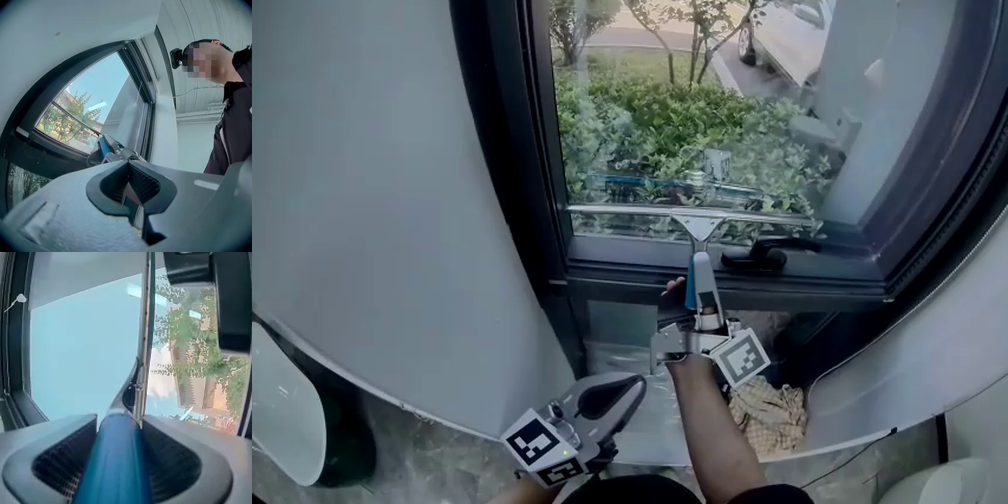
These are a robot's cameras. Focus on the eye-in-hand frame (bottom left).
Need to know the nearer one: the surface at (x=28, y=407) or the surface at (x=30, y=390). Answer: the surface at (x=28, y=407)
What's the z-distance of the surface at (x=17, y=294) from the camera (cm)? Answer: about 48.9 cm
How far would I have to move to get from the surface at (x=30, y=390) to the surface at (x=17, y=294) in a straight line (cm)? Answer: about 39.8 cm
What is the distance between the surface at (x=28, y=407) and the surface at (x=19, y=272), measured point to point (cm)? Answer: about 53.0 cm
